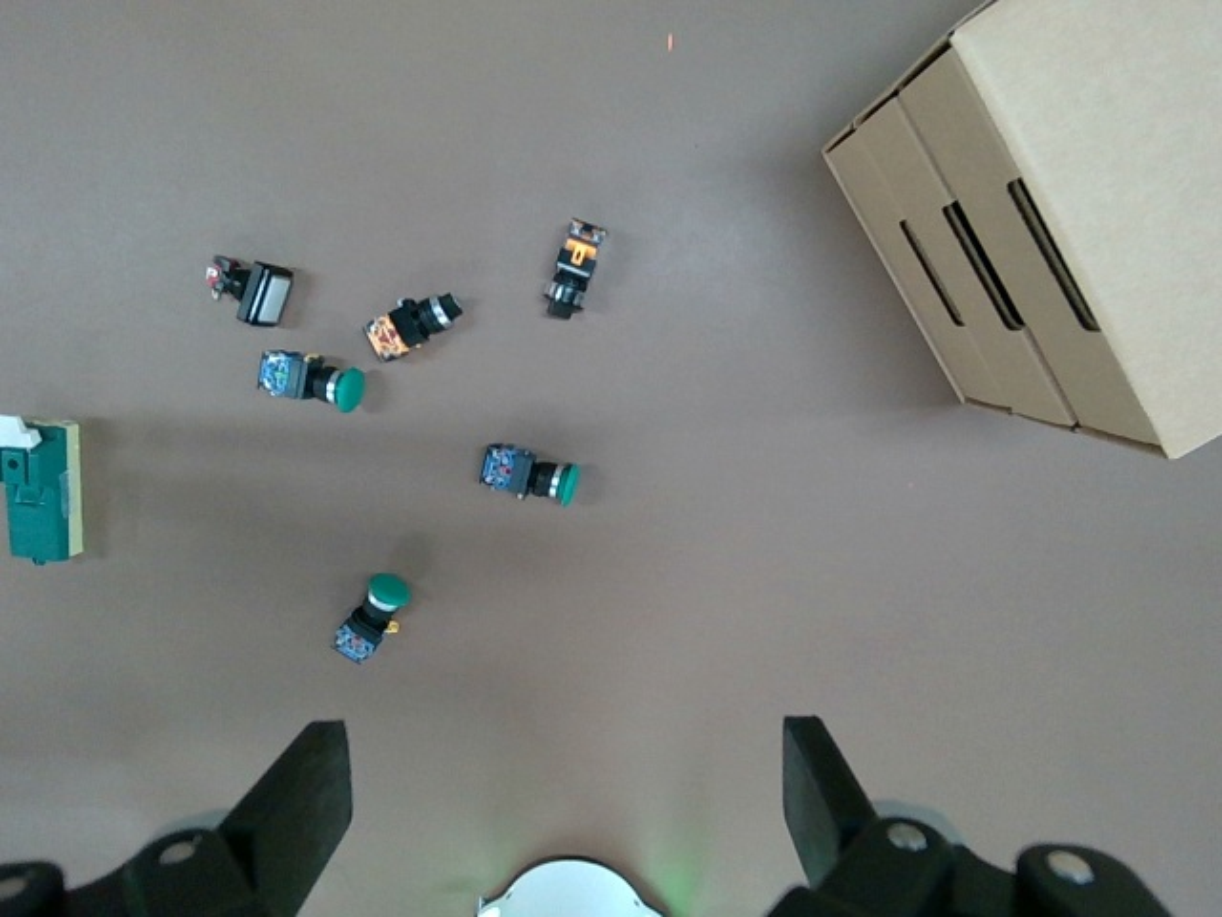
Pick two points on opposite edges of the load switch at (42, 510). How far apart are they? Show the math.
Real size: about 12.5 cm
Edges: (42, 423), (42, 564)
Apparent size = 564 - 423 = 141 px
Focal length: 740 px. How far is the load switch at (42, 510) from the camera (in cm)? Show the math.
Depth = focal length * real size / apparent size = 740 * 12.5 / 141 = 65.6 cm
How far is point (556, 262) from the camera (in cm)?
61.1
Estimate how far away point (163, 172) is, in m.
0.605
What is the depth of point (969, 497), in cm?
64.0
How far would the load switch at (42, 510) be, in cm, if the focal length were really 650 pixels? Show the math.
Depth = focal length * real size / apparent size = 650 * 12.5 / 141 = 57.6 cm
